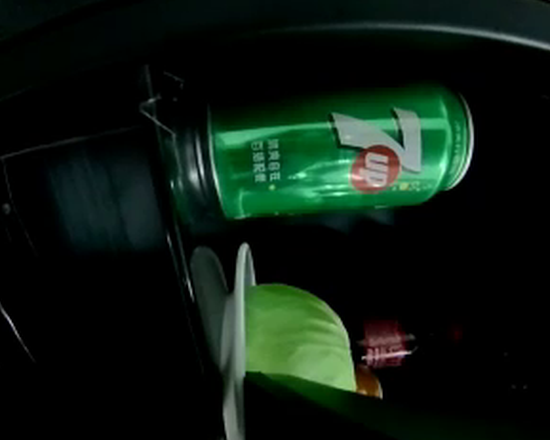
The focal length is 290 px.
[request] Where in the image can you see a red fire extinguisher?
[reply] Not in the image.
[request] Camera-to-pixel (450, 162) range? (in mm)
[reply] 110 millimeters.
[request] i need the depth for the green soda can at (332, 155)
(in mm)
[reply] 105 millimeters.
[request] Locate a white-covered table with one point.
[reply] Not in the image.
